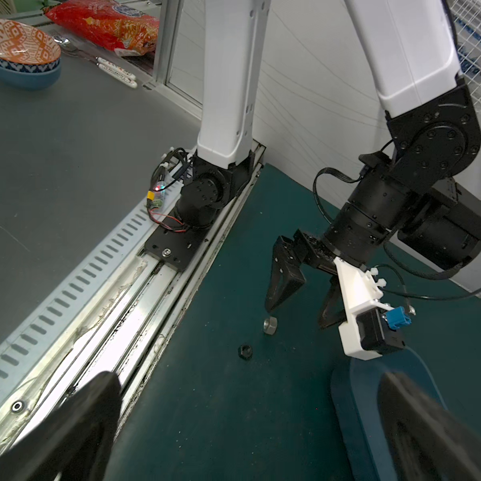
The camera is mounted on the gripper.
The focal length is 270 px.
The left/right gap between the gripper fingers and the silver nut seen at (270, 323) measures 3.9 centimetres right.
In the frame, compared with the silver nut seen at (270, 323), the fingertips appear lower.
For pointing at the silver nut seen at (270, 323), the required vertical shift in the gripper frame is down.
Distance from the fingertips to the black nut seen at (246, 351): 32.4 centimetres.
